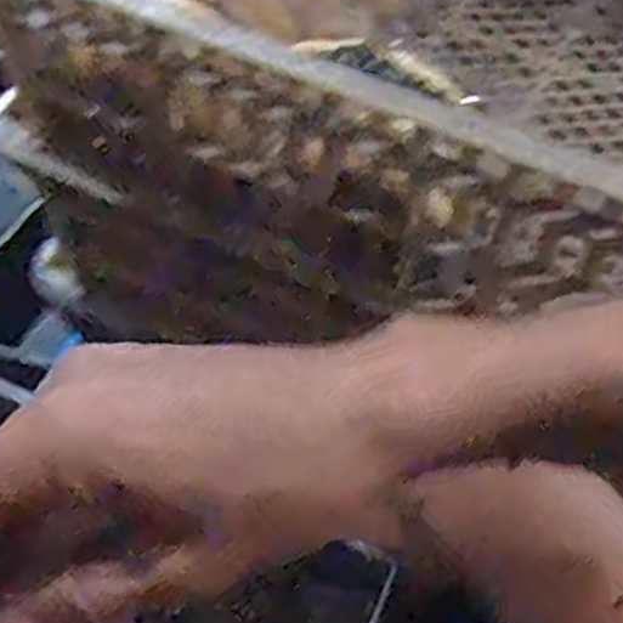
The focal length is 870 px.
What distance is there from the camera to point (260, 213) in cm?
52.6

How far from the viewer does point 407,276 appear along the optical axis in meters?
0.499

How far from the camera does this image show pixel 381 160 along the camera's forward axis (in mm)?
446

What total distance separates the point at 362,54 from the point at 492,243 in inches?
5.18

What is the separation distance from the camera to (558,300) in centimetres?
45.6

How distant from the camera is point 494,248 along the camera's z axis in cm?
45.1

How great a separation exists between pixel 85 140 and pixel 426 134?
0.237 metres

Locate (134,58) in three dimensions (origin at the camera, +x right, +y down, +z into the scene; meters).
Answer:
(-0.091, -0.132, 0.492)

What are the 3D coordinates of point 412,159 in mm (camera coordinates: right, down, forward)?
(51, -74, 434)

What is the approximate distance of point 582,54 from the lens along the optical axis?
69.0 centimetres

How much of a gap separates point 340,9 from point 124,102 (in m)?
0.191

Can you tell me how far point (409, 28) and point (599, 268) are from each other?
33.0 cm

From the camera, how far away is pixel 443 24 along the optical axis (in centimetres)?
70.1

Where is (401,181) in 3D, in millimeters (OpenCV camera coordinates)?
(48, -66, 452)

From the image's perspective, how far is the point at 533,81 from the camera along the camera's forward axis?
0.671 m

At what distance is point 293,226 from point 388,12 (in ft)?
0.804

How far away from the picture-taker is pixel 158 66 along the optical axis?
48.5 centimetres

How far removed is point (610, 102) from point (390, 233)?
27.6cm
